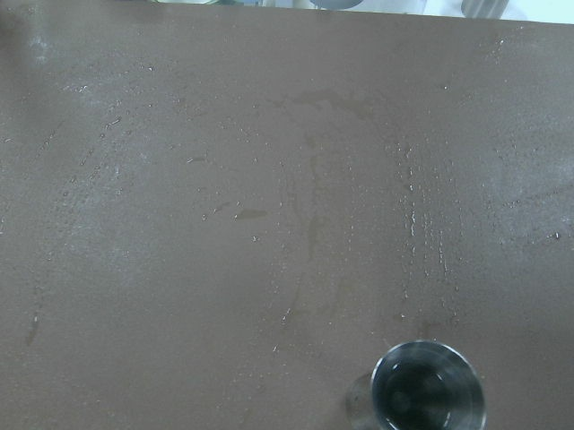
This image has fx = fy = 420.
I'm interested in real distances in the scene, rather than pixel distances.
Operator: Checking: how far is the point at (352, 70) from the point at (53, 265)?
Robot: 31.3 cm
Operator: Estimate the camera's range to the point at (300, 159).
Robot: 36.0 cm
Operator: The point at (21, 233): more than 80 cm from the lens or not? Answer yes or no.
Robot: No
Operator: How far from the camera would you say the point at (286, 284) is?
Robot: 31.2 cm
